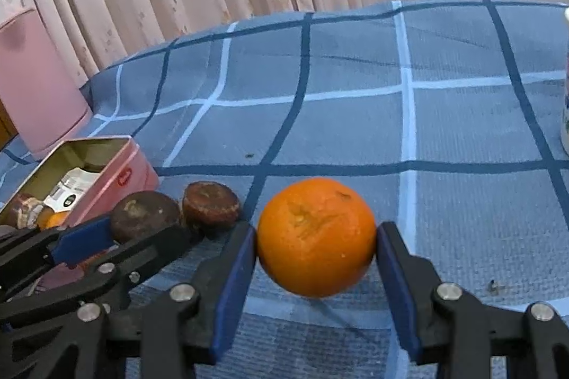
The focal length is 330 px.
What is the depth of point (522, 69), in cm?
24.6
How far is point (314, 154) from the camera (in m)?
0.24
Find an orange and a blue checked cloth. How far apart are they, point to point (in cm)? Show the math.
Orange: at (316, 227), depth ≈ 10.5 cm
Blue checked cloth: at (430, 105), depth ≈ 25.2 cm
Offset in the image plane ≈ 11.3 cm
Depth offset = 25.2 - 10.5 = 14.7 cm
Total distance = √(offset in the image plane² + depth offset²) = √(11.3² + 14.7²) = 18.5 cm
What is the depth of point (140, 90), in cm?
41.1
